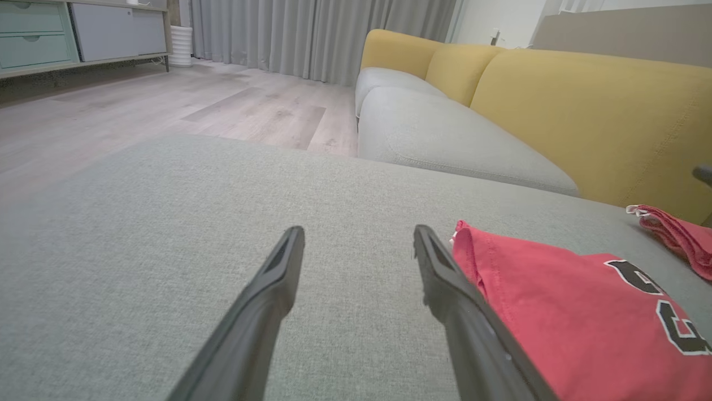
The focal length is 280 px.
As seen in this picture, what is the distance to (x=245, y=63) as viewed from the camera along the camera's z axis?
347.7 cm

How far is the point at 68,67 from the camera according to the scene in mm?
1547

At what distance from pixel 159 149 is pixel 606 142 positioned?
1008 millimetres

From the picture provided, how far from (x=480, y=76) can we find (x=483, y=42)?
39.06 inches

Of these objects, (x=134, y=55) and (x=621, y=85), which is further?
(x=134, y=55)

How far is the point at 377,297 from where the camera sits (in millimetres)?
219

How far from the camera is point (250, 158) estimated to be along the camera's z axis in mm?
401

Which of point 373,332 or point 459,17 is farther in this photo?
point 459,17

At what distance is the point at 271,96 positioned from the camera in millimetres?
2360

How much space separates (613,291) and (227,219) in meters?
0.339

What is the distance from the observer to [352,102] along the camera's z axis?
2.749 metres

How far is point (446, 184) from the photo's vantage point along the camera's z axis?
0.432m

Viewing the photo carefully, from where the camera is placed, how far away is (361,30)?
330.3 centimetres

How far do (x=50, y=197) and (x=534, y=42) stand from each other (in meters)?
2.117

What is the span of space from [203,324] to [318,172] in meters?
0.249

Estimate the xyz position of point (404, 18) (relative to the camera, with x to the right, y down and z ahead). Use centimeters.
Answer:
(56.1, -211.0, 323.9)

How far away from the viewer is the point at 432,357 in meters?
0.186

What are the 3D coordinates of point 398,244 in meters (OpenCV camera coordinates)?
(0.042, 0.044, 0.273)

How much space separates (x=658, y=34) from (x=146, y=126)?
214.4cm

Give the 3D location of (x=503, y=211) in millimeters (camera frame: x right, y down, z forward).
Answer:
(201, 15, 371)

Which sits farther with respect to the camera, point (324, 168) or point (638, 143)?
point (638, 143)

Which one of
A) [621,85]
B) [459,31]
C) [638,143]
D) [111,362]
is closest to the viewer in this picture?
[111,362]

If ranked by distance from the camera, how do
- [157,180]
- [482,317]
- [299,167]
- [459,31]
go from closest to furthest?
[482,317] → [157,180] → [299,167] → [459,31]
